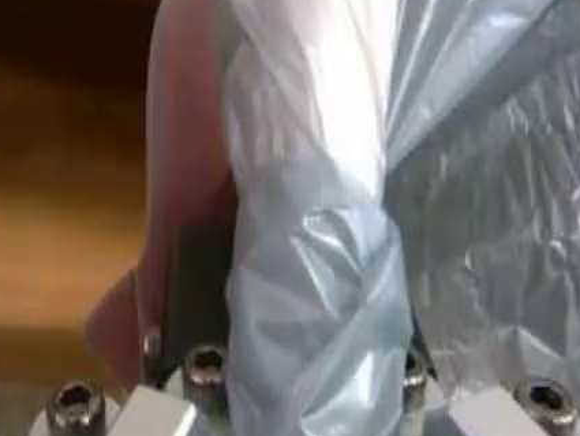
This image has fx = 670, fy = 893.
<question>Compared with the surface at x=2, y=2, is the surface at x=12, y=259 closer to the camera?
A) No
B) Yes</question>
<answer>B</answer>
<question>For the log: distance between the surface at x=12, y=259 and the surface at x=2, y=2?
A) 0.219 m
B) 0.118 m</question>
<answer>A</answer>
<question>need distance the surface at x=49, y=264 to the surface at x=128, y=15
A) 0.944 m
B) 0.476 m
C) 0.240 m</question>
<answer>C</answer>
<question>how far away is the surface at x=6, y=133 from the camera in this shot
A) 0.940 m
B) 0.486 m</question>
<answer>B</answer>
